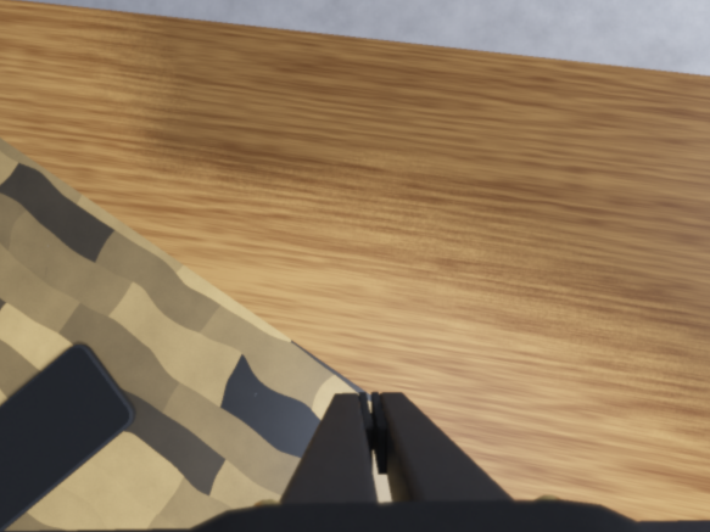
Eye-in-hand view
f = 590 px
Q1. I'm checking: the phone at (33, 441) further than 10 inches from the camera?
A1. yep

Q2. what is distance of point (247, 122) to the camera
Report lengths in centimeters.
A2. About 42.0 centimeters.

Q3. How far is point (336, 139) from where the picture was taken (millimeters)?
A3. The depth is 415 millimeters.

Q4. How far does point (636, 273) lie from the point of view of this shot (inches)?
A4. It's 15.6 inches away.

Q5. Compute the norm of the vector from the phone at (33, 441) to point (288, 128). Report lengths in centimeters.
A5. That's roughly 28.4 centimeters.

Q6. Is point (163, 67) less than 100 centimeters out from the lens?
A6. yep

